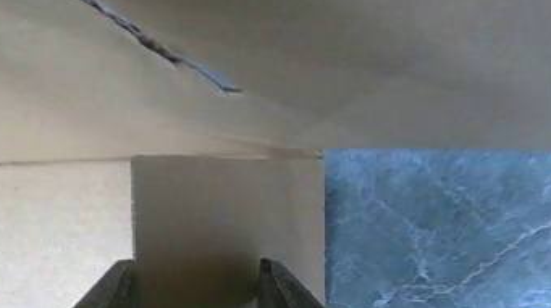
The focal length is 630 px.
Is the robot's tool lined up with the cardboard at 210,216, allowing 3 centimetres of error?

yep

